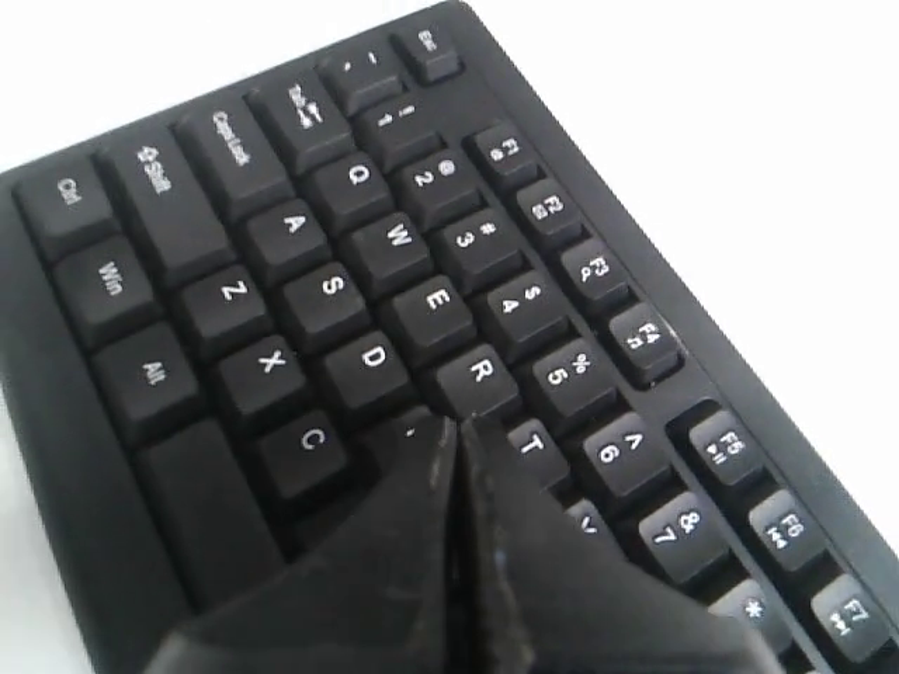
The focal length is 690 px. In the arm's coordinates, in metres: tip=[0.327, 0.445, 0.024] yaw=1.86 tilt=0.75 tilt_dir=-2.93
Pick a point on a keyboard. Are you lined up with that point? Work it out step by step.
Keyboard: at (283, 295)
Going straight down, the gripper lands at: (447, 513)
Gap right in the picture ≈ -0.037 m
Gap up in the picture ≈ 0.045 m
Picture right, in the arm's axes = (cos(yaw), sin(yaw)) = (cos(1.86), sin(1.86)) = (-0.285, 0.958)
Picture up, in the arm's axes = (-sin(yaw), cos(yaw)) = (-0.958, -0.285)
Move = gap right · picture right + gap up · picture up = -0.037 · (-0.285, 0.958) + 0.045 · (-0.958, -0.285) = (-0.033, -0.048) m
Goal = tip + move = (0.327, 0.445) + (-0.033, -0.048) = (0.294, 0.397) m
Distance to move = √((-0.033)² + (-0.048)²) = 0.058 m
Lined up (within 0.02 m)? 0.058 ≥ 0.02, so no
